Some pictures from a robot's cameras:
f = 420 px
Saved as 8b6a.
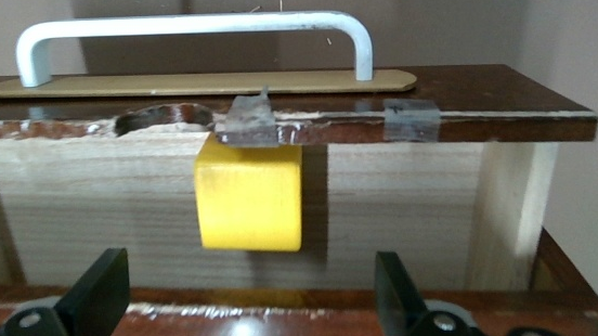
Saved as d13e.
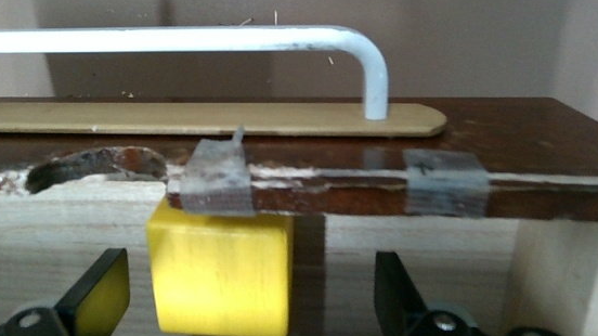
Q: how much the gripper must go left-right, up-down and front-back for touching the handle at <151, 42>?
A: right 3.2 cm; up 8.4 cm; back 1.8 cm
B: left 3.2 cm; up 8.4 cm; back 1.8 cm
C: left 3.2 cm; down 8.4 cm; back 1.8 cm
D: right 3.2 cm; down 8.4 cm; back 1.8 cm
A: B
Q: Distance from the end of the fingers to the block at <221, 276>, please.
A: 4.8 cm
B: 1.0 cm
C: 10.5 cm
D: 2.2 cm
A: D
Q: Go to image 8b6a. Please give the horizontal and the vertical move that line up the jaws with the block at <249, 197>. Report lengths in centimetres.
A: Left 0.4 cm; up 1.5 cm.
